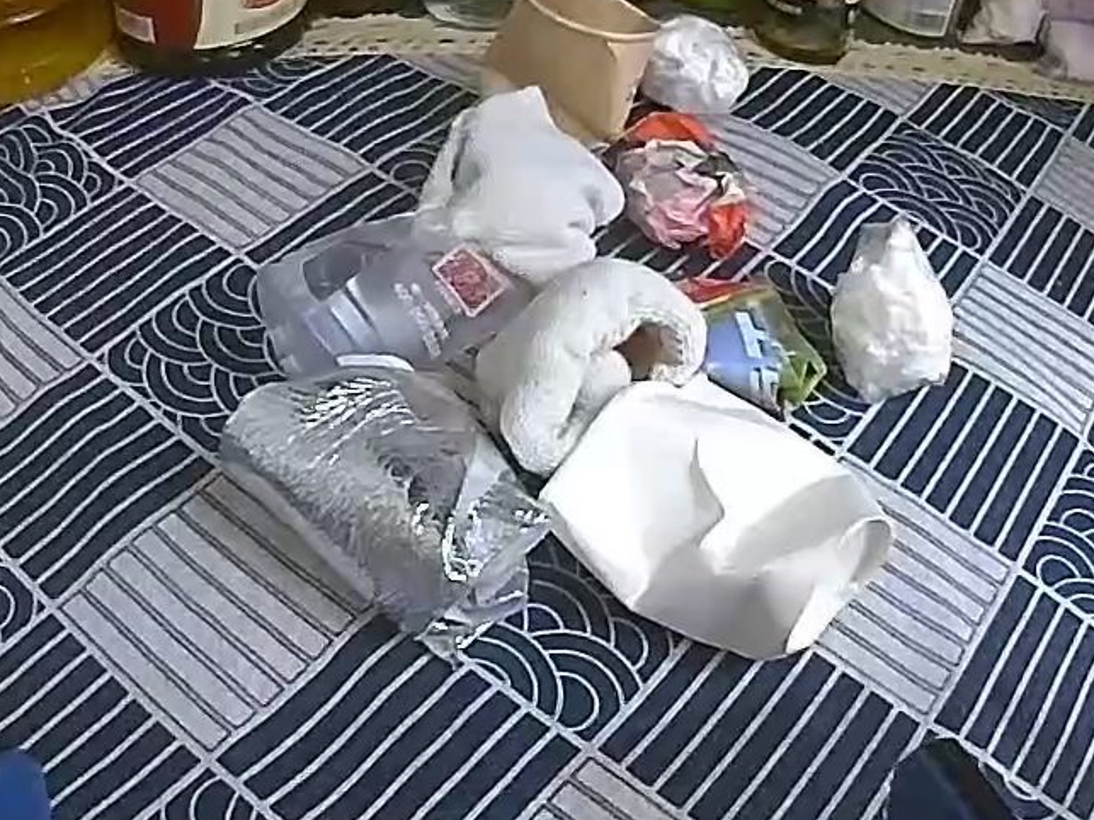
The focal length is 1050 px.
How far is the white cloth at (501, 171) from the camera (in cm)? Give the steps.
Real size ≈ 6.9 cm
Opposite edges: (442, 145), (612, 220)
Apparent size = √((612 − 442)² + (220 − 145)²) = 186 px
Distance = focal length × real size ÷ apparent size = 1050 × 6.9 ÷ 186 = 39.0 cm
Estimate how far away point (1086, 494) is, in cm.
34.8
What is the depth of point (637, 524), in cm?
29.7
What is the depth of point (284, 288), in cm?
31.8
